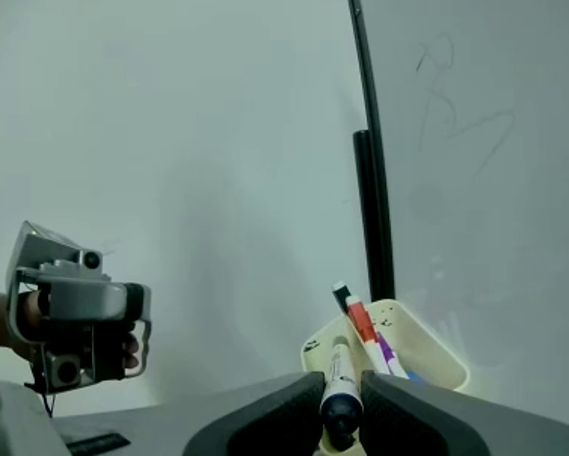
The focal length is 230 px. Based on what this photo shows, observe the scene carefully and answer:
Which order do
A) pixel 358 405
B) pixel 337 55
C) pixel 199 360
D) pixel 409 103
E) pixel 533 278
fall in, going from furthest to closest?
pixel 199 360 > pixel 337 55 > pixel 409 103 > pixel 358 405 > pixel 533 278

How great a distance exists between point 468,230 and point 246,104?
0.618m

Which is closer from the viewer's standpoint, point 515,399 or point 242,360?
point 515,399

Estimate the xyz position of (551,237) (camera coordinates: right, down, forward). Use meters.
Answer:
(0.090, 0.000, 0.045)

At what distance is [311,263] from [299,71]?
1.753 feet

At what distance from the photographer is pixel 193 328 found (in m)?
0.642

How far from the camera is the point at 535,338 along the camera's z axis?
0.049 meters

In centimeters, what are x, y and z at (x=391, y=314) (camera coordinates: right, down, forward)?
(9.8, 8.2, 18.7)

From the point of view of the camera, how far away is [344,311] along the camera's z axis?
0.615 feet

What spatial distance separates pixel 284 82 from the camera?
580 mm

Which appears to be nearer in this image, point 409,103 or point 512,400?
point 512,400

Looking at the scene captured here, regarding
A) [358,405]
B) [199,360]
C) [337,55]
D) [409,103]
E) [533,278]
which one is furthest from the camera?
[199,360]

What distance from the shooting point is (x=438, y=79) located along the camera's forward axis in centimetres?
9.2

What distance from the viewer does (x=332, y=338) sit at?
18.9 centimetres

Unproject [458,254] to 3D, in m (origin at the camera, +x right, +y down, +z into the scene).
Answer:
(0.093, 0.012, 0.099)

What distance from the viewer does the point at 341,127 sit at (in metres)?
0.603

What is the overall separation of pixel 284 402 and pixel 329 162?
60.7 cm

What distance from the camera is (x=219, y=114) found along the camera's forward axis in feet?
1.908

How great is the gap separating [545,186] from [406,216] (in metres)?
0.105

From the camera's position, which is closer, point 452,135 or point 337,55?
point 452,135

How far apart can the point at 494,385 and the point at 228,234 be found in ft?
1.998

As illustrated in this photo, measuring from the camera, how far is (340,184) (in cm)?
62.1

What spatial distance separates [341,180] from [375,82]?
0.469m
